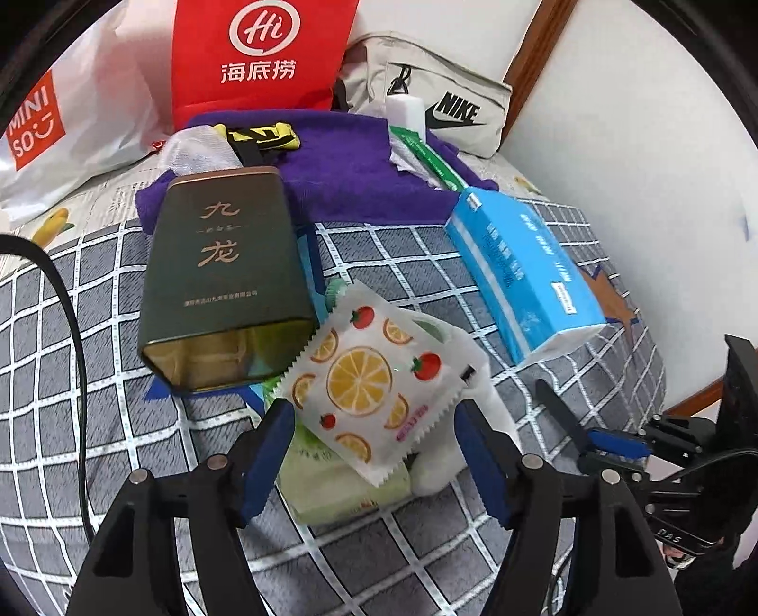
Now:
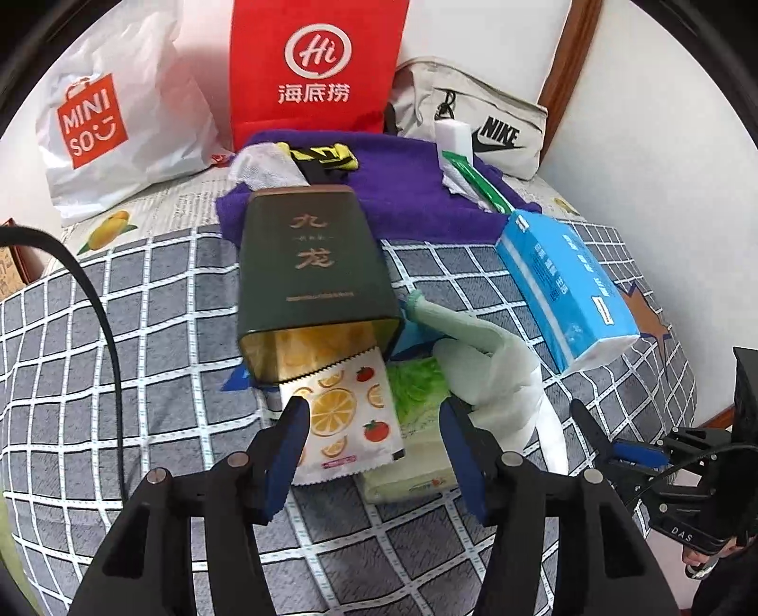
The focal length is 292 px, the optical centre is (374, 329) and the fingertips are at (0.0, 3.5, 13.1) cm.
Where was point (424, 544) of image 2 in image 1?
[363, 559]
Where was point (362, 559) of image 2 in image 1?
[295, 577]
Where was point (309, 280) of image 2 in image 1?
[211, 279]
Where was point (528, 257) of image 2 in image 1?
[480, 238]
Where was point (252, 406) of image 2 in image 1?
[173, 416]
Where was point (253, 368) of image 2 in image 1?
[167, 376]
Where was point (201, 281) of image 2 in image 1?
[125, 281]
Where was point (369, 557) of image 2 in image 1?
[303, 575]
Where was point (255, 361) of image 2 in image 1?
[171, 368]
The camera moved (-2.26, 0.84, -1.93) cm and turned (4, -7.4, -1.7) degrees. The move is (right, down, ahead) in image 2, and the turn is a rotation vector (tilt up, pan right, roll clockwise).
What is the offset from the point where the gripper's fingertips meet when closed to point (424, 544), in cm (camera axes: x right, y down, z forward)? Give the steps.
Match in image 1: (363, 559)
Lens distortion: too large to triangulate
Estimated depth ≈ 12.7 cm
Right of the camera ≈ 2.8 cm
Down from the camera ≈ 11.9 cm
Offset = (right, down, depth) - fingertips = (2.8, 11.9, 12.7) - (0.0, 3.5, 13.1) = (2.8, 8.4, -0.4) cm
Between the fingers? no
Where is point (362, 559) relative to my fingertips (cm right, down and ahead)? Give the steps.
Match in image 1: (295, 577)
Lens distortion: too large to triangulate
Estimated depth ≈ 11.3 cm
Right of the camera ≈ -0.6 cm
Down from the camera ≈ 11.6 cm
Offset = (right, down, depth) - fingertips = (-0.6, 11.6, 11.3) - (0.0, 3.5, 13.1) = (-0.6, 8.1, -1.8) cm
Between the fingers? no
